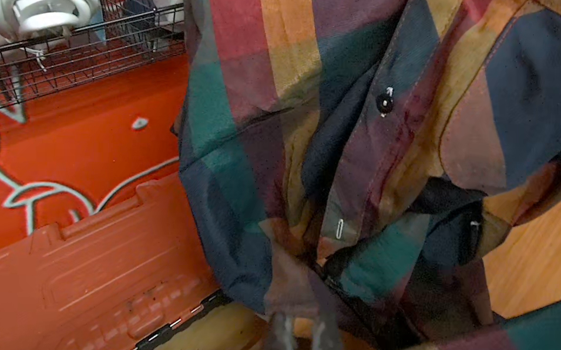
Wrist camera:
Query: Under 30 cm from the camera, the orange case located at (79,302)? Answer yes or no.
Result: No.
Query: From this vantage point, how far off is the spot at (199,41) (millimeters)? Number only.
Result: 276
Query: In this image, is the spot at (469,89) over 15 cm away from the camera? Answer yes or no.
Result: Yes.
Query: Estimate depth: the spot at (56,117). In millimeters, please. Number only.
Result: 471
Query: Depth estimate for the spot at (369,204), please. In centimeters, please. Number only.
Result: 27.4
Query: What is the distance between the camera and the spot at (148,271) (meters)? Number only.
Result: 0.455
